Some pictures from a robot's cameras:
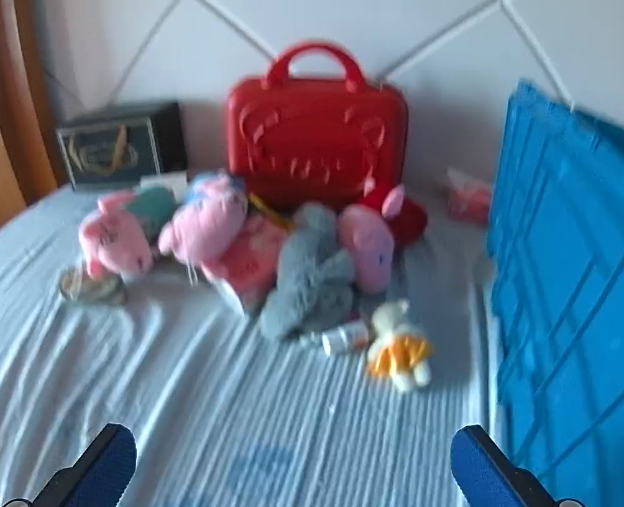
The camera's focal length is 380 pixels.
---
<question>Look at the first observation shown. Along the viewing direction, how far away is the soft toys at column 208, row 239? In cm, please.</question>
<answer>44.0cm</answer>
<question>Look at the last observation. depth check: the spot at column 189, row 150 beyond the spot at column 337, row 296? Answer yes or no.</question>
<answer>yes</answer>
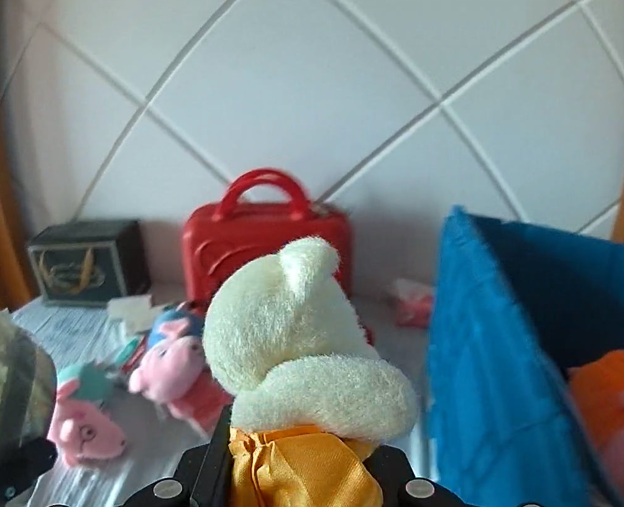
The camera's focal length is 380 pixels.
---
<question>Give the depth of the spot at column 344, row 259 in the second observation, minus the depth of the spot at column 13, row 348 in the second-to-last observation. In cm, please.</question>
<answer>22.5cm</answer>
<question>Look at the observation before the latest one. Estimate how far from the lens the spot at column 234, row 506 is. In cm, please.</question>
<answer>28.7cm</answer>
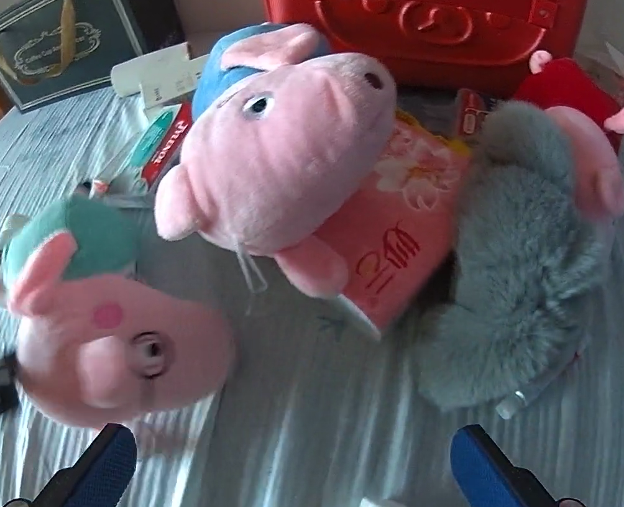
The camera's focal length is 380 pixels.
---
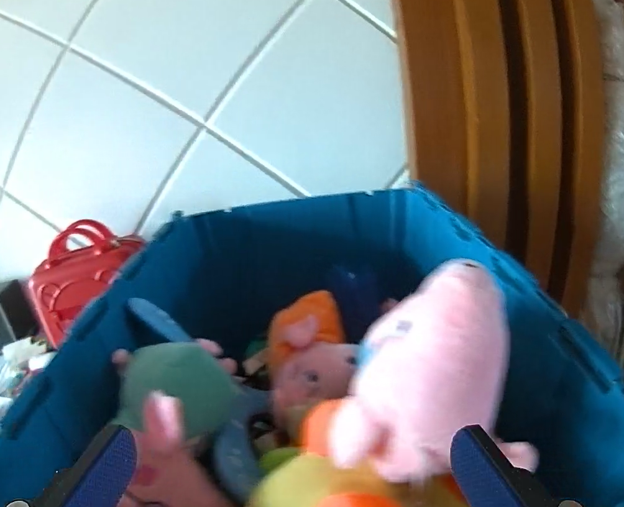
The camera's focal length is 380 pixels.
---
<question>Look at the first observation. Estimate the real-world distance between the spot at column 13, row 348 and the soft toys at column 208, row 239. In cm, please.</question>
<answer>34.6cm</answer>
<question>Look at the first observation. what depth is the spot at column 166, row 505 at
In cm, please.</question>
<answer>28.1cm</answer>
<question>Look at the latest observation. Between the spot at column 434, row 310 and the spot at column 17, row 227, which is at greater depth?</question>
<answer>the spot at column 17, row 227</answer>
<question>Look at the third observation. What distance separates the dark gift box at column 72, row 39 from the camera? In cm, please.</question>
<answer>36.8cm</answer>
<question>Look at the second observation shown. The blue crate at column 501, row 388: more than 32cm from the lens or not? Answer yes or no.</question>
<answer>no</answer>
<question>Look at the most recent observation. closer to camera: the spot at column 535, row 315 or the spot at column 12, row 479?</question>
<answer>the spot at column 12, row 479</answer>
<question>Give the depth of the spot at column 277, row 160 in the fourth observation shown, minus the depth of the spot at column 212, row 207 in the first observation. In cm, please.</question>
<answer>40.6cm</answer>
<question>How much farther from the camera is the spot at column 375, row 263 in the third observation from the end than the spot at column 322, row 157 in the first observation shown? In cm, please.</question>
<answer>22.3cm</answer>
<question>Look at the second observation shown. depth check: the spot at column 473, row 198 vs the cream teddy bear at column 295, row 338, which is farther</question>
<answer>the spot at column 473, row 198</answer>
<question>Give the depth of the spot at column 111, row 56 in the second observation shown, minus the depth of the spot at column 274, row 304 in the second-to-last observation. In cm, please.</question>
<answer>43.3cm</answer>
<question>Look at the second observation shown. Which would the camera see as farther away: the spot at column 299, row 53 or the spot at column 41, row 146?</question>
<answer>the spot at column 41, row 146</answer>
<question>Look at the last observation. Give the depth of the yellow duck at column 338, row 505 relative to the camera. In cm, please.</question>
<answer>15.0cm</answer>
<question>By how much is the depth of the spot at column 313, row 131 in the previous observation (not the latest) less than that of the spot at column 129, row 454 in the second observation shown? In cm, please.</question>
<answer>31.2cm</answer>
